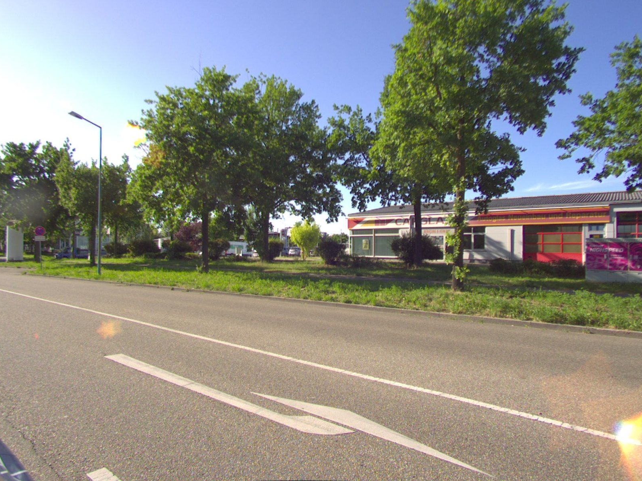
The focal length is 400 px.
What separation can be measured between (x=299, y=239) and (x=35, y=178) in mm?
24190

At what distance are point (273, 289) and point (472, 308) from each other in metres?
6.70

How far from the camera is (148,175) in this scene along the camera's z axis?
17868 millimetres

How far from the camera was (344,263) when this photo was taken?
25.5 meters

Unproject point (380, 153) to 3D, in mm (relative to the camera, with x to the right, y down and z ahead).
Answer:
(1966, -2795, 13263)

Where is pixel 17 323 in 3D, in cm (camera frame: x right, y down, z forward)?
(-618, 165, 790)

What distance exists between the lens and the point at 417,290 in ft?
41.0

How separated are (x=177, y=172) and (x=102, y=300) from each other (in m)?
6.34

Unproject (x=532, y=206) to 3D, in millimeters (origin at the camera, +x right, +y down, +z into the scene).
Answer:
(14626, -2307, 28458)

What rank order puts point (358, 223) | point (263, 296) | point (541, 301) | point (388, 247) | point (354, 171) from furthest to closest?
1. point (358, 223)
2. point (388, 247)
3. point (354, 171)
4. point (263, 296)
5. point (541, 301)

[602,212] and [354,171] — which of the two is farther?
[602,212]

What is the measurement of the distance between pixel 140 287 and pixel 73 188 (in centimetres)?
1406

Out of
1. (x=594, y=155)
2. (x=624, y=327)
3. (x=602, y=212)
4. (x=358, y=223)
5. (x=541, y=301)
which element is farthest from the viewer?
(x=358, y=223)

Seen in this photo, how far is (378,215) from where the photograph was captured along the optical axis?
35.5 meters

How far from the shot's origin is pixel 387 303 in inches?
435

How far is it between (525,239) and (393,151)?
20.4 meters

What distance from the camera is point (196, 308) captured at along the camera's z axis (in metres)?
11.1

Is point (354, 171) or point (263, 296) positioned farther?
point (354, 171)

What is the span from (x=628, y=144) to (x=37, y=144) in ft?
130

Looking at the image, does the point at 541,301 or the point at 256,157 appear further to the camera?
the point at 256,157

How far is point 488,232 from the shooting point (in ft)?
99.2

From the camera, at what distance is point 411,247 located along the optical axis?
22499mm

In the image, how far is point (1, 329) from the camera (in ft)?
23.8
